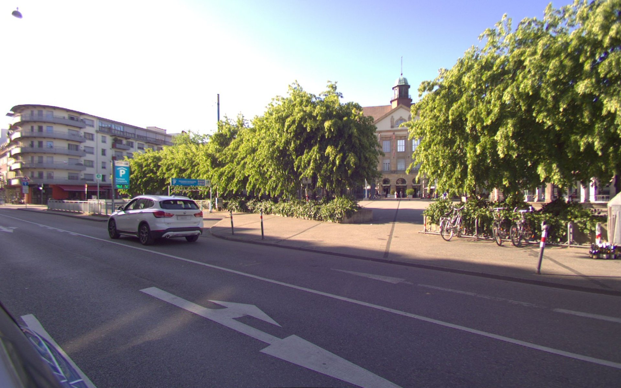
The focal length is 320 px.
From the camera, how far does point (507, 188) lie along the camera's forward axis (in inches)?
384

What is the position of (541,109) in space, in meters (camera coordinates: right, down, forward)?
(6.84, -2.36, 9.34)

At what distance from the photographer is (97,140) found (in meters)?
69.7

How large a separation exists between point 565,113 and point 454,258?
5.23 m

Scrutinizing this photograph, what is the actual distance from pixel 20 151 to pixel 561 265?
261 feet

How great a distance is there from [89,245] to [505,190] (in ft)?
45.6

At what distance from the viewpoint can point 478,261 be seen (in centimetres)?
814

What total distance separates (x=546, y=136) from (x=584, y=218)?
8.69ft

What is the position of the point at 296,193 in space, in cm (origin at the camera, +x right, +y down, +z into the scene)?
(-58, 4, 2021)

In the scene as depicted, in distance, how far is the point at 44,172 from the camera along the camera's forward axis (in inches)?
2393

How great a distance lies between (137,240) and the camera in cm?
1034

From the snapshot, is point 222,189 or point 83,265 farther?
point 222,189

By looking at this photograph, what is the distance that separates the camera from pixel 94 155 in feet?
227

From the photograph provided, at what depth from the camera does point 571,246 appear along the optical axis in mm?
9342

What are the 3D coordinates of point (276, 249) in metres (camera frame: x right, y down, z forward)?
(-0.97, 1.81, 10.70)

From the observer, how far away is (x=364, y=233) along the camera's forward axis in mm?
14205

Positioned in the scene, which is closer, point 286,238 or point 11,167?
point 286,238

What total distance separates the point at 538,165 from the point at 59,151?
7599 cm

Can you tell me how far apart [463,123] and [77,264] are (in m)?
12.2

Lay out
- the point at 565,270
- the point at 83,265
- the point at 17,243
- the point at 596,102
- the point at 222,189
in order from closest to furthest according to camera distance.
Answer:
the point at 565,270, the point at 83,265, the point at 596,102, the point at 17,243, the point at 222,189

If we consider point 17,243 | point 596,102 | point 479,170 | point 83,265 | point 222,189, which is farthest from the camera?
point 222,189

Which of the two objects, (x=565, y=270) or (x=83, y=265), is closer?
(x=565, y=270)

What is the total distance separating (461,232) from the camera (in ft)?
35.1
